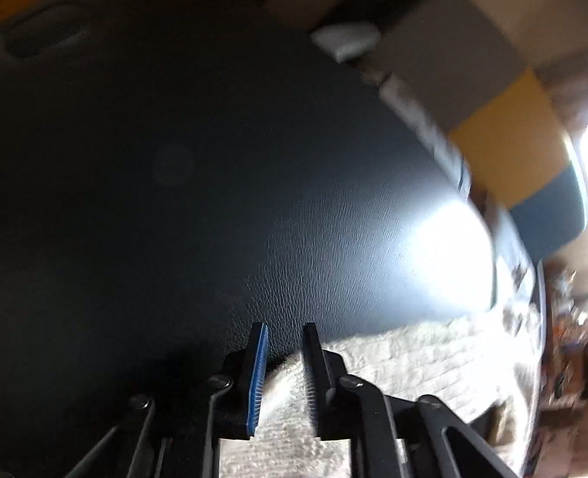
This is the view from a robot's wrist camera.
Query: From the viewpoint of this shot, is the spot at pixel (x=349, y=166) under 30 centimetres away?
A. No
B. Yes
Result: B.
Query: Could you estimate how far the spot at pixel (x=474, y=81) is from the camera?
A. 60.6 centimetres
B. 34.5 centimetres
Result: A.
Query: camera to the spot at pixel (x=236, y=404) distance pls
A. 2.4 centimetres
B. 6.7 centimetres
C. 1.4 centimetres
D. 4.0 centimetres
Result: B.
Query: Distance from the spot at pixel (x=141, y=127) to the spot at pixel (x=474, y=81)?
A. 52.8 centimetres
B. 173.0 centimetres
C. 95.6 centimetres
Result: C.
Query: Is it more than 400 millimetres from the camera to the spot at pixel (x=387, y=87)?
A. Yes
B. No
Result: A.
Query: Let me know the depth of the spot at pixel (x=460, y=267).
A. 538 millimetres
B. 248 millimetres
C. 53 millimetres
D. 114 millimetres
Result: B.
